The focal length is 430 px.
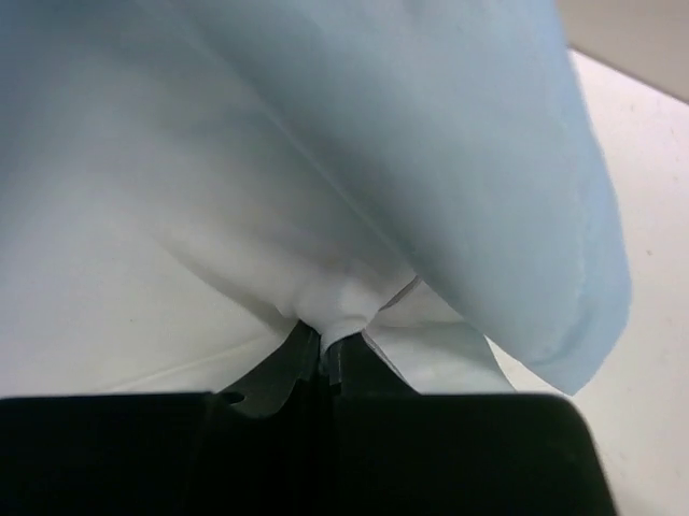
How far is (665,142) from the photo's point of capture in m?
0.409

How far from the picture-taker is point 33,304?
194mm

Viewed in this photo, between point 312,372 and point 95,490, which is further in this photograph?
point 312,372

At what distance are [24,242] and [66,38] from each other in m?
0.095

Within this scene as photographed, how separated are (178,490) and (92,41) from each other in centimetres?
22.6

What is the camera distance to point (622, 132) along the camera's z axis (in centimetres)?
41.1

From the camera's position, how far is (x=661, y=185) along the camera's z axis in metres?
0.395

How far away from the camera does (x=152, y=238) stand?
20.3cm

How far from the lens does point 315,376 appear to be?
0.287 feet

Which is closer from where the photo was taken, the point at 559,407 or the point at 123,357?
the point at 559,407

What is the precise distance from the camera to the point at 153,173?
0.203 meters

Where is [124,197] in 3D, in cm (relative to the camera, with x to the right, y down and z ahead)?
(-10.6, -3.1, 20.2)

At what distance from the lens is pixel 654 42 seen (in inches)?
15.30

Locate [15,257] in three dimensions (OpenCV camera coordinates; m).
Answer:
(-0.153, -0.002, 0.194)

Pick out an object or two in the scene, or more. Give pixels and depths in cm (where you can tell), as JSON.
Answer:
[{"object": "pillow", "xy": [163, 215], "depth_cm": 20.3}, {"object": "blue pillowcase", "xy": [484, 161]}]

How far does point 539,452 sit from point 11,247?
23.5 centimetres

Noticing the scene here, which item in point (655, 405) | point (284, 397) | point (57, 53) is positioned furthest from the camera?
point (655, 405)

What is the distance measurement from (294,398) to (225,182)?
0.151 meters
